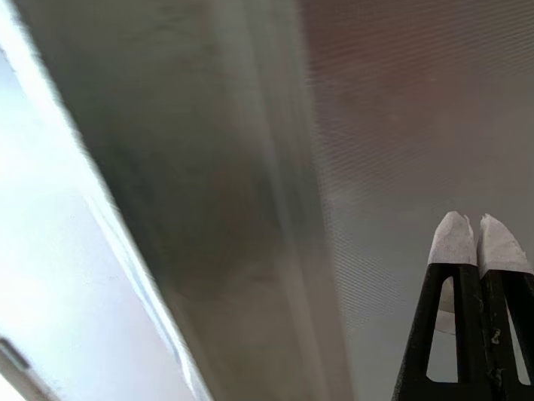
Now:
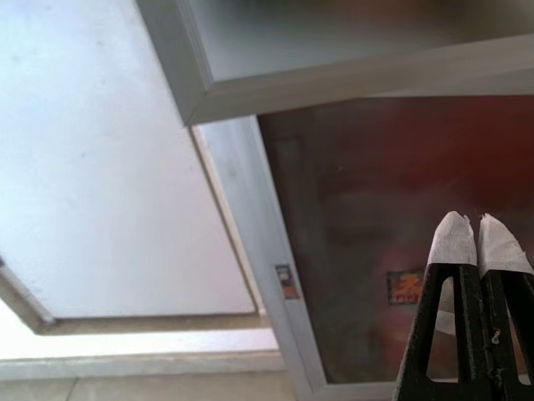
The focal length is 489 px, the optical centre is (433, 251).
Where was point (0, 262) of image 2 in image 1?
[26, 365]
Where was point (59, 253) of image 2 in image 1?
[81, 357]
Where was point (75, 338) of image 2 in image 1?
out of view
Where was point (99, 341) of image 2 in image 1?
out of view
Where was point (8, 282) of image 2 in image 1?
[32, 381]
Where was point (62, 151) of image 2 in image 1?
[92, 275]
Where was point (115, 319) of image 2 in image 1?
out of view
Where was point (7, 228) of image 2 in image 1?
[35, 337]
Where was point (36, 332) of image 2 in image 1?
out of view
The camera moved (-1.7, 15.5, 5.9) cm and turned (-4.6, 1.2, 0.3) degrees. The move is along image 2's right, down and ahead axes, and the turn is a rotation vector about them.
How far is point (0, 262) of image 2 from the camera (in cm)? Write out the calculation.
Same point in image 1: (26, 365)
Lens distortion: too large to triangulate
Estimated depth ≈ 105.4 cm
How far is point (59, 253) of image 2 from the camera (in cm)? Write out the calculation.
Same point in image 1: (81, 357)
Lens distortion: too large to triangulate
Estimated depth ≈ 104.5 cm
